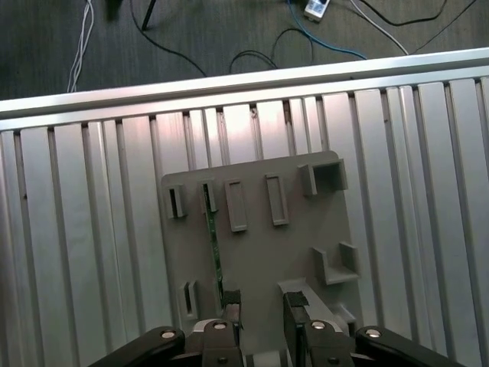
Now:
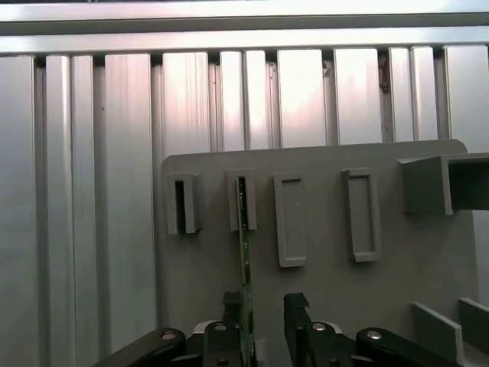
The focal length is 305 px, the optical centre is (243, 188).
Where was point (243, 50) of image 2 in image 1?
[203, 108]
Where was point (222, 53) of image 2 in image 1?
[190, 111]
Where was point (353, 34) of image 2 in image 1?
[267, 92]
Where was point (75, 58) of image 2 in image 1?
[104, 122]
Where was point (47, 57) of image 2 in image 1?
[88, 123]
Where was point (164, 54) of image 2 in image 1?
[157, 115]
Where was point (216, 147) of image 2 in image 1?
[192, 166]
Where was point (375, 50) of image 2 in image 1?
[281, 101]
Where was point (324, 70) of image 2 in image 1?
[253, 114]
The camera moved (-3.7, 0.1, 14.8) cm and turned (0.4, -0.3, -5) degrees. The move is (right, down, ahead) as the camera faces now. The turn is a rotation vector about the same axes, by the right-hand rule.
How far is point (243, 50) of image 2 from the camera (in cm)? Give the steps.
In image 1: (203, 108)
Lens distortion: small
With the camera's turn undone = (203, 108) rotated by (-0.4, 0.3, 5) degrees = (212, 107)
Parallax in y = 107 − 50 = 57 px
Pixels from centre = 107 − 188 = -81 px
Depth = (focal length × move down − pixels from centre × move ahead) ÷ parallax = (305 × 0.1 − (-81) × 14.8) ÷ 57 = (30.5 − (-1198.8)) ÷ 57 = 1229.3 ÷ 57 = 21.6 cm
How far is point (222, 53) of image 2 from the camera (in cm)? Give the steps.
In image 1: (190, 111)
Lens distortion: small
With the camera's turn undone = (190, 111) rotated by (-0.4, 0.3, 5) degrees = (199, 109)
Parallax in y = 109 − 53 = 56 px
Pixels from centre = 109 − 188 = -79 px
Depth = (focal length × move down − pixels from centre × move ahead) ÷ parallax = (305 × 0.1 − (-79) × 14.8) ÷ 56 = (30.5 − (-1169.2)) ÷ 56 = 1199.7 ÷ 56 = 21.4 cm
